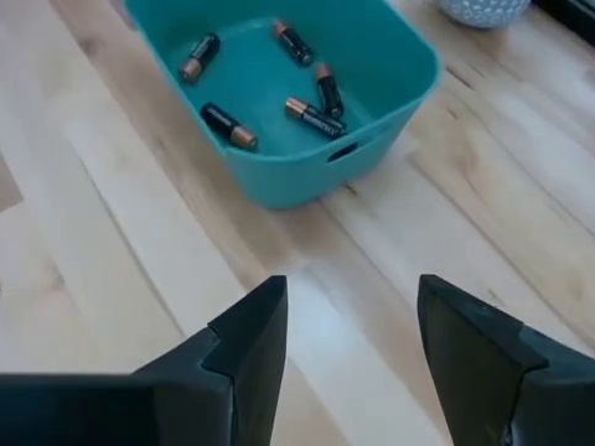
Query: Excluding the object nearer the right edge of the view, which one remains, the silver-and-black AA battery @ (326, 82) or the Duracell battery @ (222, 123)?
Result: The Duracell battery
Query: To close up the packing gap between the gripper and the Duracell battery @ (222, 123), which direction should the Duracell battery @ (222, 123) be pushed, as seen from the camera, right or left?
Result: Right
